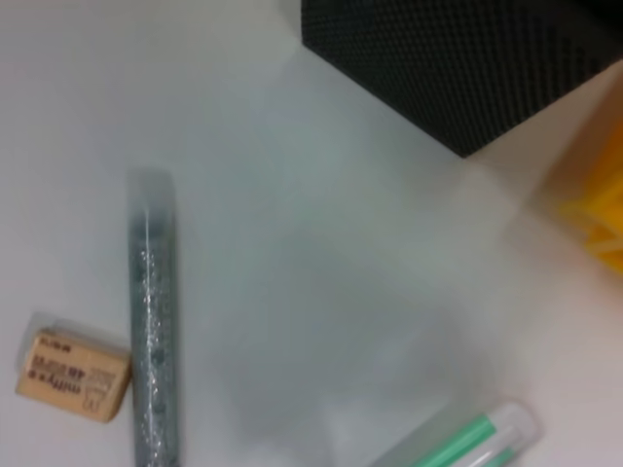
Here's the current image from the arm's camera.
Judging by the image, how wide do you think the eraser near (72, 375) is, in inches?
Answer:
0.9 in
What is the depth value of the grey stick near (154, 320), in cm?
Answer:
19.4 cm
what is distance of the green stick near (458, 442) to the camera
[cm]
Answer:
19.5 cm
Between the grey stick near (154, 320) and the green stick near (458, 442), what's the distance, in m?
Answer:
0.108 m
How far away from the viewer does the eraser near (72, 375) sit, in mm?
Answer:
192 mm
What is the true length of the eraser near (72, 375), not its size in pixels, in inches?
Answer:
1.3 in
